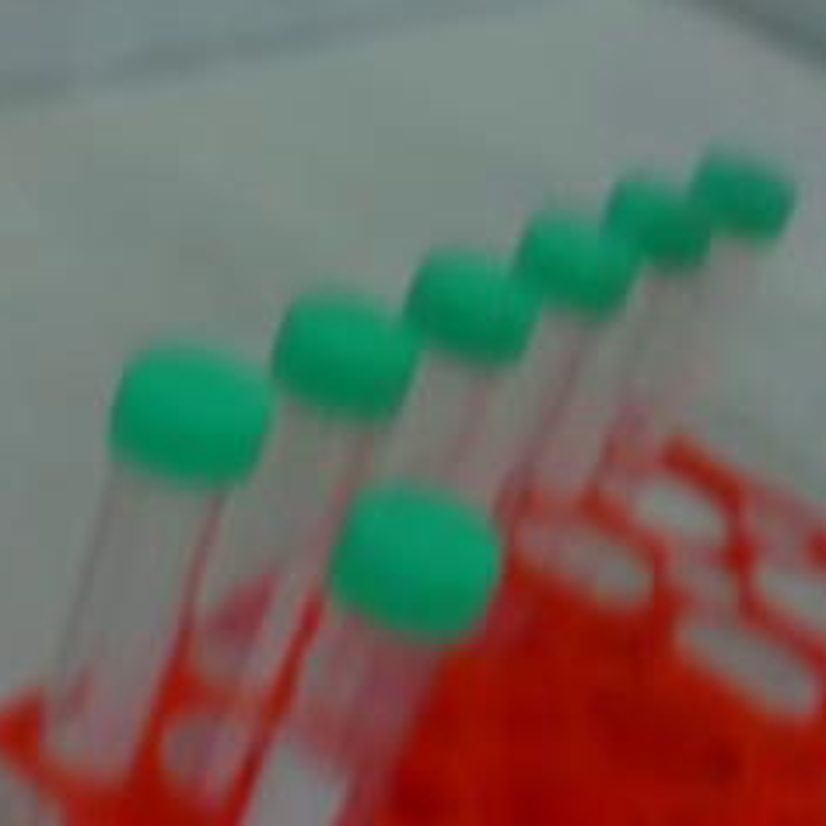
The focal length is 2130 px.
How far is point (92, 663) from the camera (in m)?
0.284
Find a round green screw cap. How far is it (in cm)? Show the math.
Pixel: (421, 558)
Edge pixels: (345, 526), (492, 599)
Size in pixels = √((492 - 345)² + (599 - 526)²) = 164 px
True size ≈ 2.0 cm
Depth = focal length × true size / size in pixels = 2130 × 2.0 / 164 = 26.0 cm
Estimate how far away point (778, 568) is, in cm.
47.5
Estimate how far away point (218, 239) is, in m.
0.569
